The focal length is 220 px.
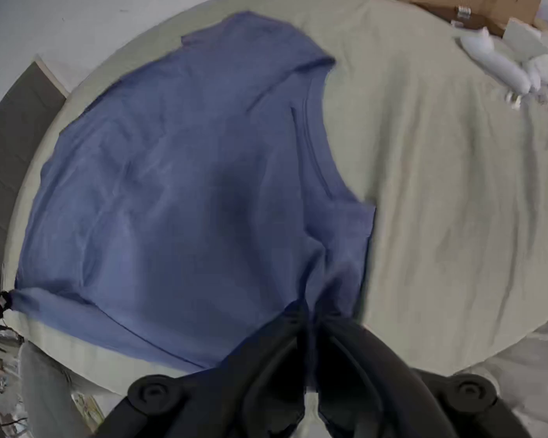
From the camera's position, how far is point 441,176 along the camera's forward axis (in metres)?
0.126

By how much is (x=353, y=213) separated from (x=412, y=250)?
44 mm

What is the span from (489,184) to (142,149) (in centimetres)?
33.4

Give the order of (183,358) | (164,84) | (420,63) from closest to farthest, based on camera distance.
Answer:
(183,358) → (420,63) → (164,84)

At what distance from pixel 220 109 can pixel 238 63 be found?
0.086 metres

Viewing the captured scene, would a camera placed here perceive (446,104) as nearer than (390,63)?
Yes

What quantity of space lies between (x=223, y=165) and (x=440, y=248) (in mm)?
174

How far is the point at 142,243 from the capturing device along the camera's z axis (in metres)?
0.173

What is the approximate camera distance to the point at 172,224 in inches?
6.79

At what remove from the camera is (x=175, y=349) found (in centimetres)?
14.3

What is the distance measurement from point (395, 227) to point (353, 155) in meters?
0.062

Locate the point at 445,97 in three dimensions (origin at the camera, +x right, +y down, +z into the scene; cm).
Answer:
(16.3, -12.1, 15.0)

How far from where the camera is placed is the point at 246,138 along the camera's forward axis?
0.184m

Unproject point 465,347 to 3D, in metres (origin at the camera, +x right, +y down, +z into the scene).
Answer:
(0.115, 0.084, 0.087)

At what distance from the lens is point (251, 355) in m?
0.065

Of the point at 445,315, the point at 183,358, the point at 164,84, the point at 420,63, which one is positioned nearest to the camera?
the point at 445,315

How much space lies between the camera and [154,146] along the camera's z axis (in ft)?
0.697

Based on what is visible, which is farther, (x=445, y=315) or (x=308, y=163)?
(x=308, y=163)

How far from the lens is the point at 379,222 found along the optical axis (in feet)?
0.416

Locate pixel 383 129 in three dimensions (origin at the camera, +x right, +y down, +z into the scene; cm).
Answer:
(8.5, -7.2, 15.2)

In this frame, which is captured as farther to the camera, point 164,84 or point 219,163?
point 164,84

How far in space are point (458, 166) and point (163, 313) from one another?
253 millimetres

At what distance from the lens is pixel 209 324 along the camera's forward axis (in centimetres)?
14.2
